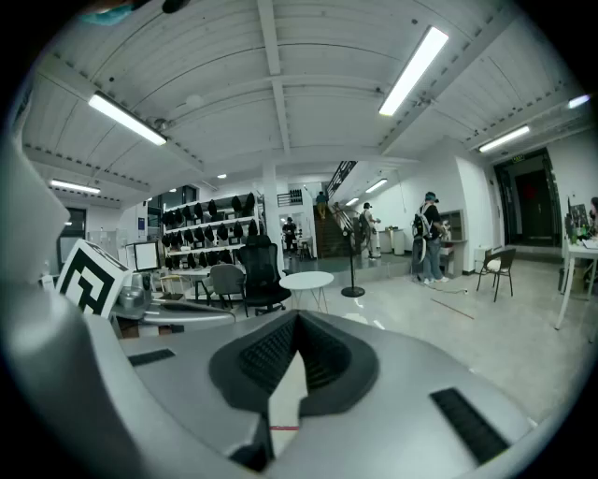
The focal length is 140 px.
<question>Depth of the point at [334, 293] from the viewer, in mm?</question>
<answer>2389 millimetres.</answer>
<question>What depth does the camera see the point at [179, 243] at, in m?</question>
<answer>2.067 metres.</answer>
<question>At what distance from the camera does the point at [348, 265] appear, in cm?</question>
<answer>323.2 centimetres.</answer>
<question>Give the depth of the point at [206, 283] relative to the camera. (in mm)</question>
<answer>1635 millimetres.</answer>
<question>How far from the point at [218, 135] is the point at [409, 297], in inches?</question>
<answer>157.5 inches.</answer>
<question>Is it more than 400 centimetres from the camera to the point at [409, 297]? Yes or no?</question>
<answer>No.</answer>
